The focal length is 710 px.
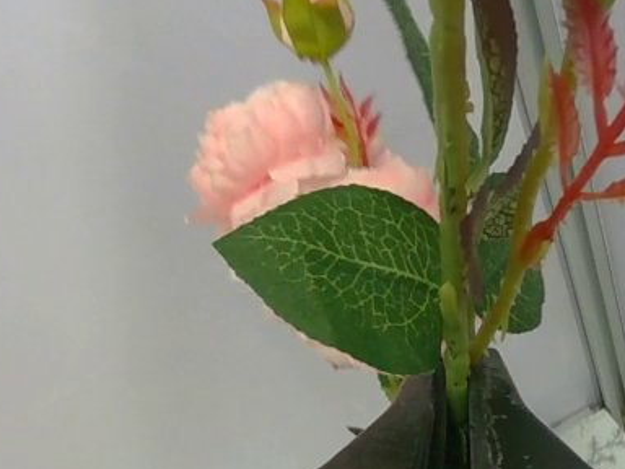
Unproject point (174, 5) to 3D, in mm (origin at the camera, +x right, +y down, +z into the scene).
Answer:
(-73, -127, 426)

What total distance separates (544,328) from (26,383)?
386mm

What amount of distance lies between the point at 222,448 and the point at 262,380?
2.64 inches

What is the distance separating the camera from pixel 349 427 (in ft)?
1.869

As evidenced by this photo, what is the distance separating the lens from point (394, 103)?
0.466 m

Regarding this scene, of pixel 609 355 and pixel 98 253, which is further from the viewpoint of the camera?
pixel 609 355

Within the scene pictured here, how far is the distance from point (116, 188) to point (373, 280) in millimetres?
366

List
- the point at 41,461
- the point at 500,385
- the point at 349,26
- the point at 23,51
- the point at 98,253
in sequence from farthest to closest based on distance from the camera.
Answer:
the point at 41,461
the point at 98,253
the point at 23,51
the point at 349,26
the point at 500,385

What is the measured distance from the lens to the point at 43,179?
1.463 feet

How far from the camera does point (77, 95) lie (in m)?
0.433

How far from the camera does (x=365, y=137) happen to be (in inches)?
10.54

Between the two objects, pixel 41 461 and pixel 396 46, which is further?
pixel 41 461

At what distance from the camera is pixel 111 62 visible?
1.411 ft

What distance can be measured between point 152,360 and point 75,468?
0.102 meters

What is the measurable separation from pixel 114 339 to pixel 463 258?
1.370 feet

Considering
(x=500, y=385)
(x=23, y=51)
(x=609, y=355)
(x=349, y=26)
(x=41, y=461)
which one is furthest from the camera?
(x=609, y=355)

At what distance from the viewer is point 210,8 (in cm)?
42.9

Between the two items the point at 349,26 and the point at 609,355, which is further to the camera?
the point at 609,355

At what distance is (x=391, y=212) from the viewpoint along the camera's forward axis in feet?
0.373

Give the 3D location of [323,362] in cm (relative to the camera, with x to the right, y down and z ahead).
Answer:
(1.0, 9.6, 53.6)

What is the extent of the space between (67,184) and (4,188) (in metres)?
0.032

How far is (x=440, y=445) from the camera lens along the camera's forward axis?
0.091 meters

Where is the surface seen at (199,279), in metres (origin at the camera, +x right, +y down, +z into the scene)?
(-0.071, 0.030, 0.486)
